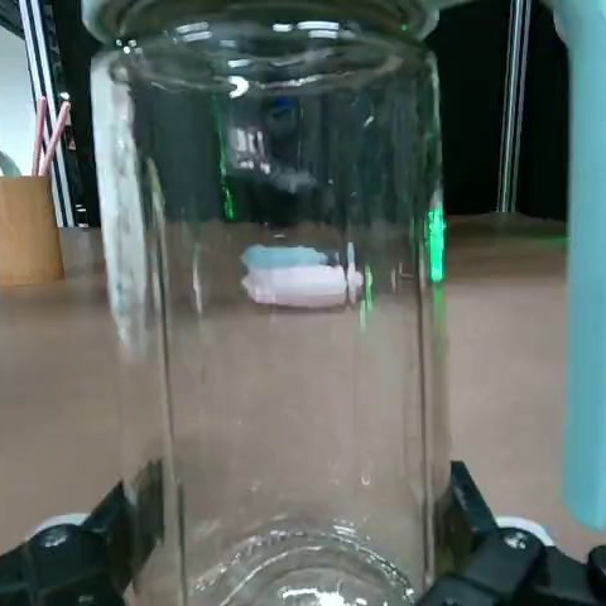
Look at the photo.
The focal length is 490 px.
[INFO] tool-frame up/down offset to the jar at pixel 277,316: 2.2 inches up
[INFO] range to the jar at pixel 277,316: 4.1 inches
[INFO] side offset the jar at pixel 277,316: 0.1 inches to the left
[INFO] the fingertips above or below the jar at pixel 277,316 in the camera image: below
